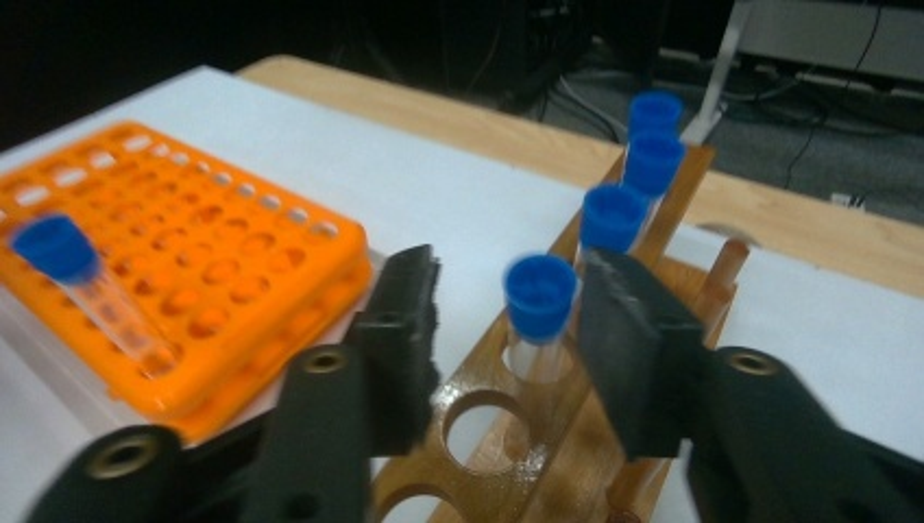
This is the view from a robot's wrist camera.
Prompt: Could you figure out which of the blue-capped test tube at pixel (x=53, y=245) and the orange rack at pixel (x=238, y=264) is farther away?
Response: orange rack

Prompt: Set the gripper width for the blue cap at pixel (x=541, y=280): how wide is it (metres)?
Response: 0.012

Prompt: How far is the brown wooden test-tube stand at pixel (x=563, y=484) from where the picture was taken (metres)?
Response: 0.181

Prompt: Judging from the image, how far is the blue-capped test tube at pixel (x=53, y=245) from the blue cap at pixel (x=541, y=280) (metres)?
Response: 0.142

